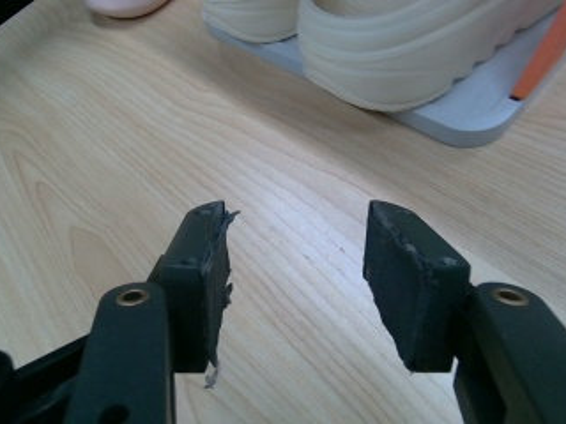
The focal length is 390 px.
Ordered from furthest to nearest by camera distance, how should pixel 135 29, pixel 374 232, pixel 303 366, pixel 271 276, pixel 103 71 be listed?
pixel 135 29
pixel 103 71
pixel 271 276
pixel 303 366
pixel 374 232

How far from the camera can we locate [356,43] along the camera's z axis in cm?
17.5

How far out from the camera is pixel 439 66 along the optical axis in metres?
0.186

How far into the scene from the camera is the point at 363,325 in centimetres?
16.9

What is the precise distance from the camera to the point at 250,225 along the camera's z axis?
0.207 metres

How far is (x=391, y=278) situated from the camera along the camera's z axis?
0.088 meters

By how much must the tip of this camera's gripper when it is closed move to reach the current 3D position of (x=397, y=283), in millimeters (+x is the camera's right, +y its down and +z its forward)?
(21, 9, -27)

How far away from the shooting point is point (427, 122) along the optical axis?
0.204 meters

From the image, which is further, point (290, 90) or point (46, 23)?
point (46, 23)

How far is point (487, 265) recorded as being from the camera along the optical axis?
17.0 centimetres

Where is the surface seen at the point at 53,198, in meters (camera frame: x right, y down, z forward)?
(-0.156, -0.009, 0.253)

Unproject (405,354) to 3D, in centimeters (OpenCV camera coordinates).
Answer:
(2.6, 3.0, 8.2)

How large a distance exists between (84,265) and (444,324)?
0.207 m

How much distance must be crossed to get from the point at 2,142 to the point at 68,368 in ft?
1.031

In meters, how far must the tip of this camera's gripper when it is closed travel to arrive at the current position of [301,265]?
0.079

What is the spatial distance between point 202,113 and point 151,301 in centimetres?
21.1

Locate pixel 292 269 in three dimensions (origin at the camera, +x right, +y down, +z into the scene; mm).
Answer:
(4, 28, 190)

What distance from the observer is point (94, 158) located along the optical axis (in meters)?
0.263

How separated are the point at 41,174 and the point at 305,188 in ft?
0.643

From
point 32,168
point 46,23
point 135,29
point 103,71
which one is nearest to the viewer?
point 32,168

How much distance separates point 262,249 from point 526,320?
0.144 meters

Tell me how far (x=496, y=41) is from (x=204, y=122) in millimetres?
174

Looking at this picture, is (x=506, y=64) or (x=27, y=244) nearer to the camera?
(x=506, y=64)

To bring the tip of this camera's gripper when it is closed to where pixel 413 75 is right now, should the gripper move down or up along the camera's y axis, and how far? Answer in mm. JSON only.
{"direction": "up", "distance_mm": 72}

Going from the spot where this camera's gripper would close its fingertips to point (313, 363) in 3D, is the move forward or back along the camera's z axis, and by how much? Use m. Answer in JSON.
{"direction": "forward", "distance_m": 0.054}

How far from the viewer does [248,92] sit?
26.0cm
